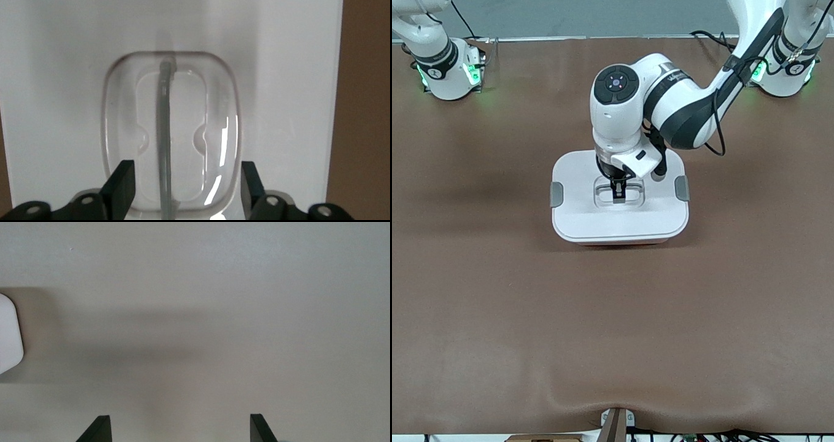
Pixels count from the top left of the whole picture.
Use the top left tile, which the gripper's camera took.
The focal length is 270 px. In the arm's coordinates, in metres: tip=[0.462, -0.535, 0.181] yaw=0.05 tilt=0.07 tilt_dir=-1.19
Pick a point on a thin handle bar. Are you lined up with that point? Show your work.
Thin handle bar: at (163, 148)
Going straight down, the gripper lands at: (188, 159)
Gap right in the picture ~ -0.018 m
Gap up in the picture ~ 0.010 m
Picture right, in the arm's axes = (cos(yaw), sin(yaw)) = (cos(0.05), sin(0.05)) = (0.999, 0.050)
Picture up, in the arm's axes = (-sin(yaw), cos(yaw)) = (-0.050, 0.999)
Move = gap right * picture right + gap up * picture up = -0.018 * (0.999, 0.050) + 0.010 * (-0.050, 0.999) = (-0.018, 0.009) m
Target = tip + move = (0.462, -0.535) + (-0.018, 0.009) = (0.444, -0.526) m
Distance to move = sqrt((-0.018)**2 + 0.009**2) = 0.02012 m
Lined up (within 0.02 m)? 0.02012 >= 0.02, so no
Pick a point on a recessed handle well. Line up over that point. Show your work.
Recessed handle well: at (219, 119)
Going straight down, the gripper lands at: (188, 159)
Gap right in the picture ~ 0.022 m
Gap up in the picture ~ 0.029 m
Picture right, in the arm's axes = (cos(yaw), sin(yaw)) = (cos(0.05), sin(0.05)) = (0.999, 0.050)
Picture up, in the arm's axes = (-sin(yaw), cos(yaw)) = (-0.050, 0.999)
Move = gap right * picture right + gap up * picture up = 0.022 * (0.999, 0.050) + 0.029 * (-0.050, 0.999) = (0.021, 0.030) m
Target = tip + move = (0.462, -0.535) + (0.021, 0.030) = (0.483, -0.505) m
Distance to move = sqrt(0.021**2 + 0.030**2) = 0.037 m
Lined up already (within 0.02 m)? 0.037 >= 0.02, so no
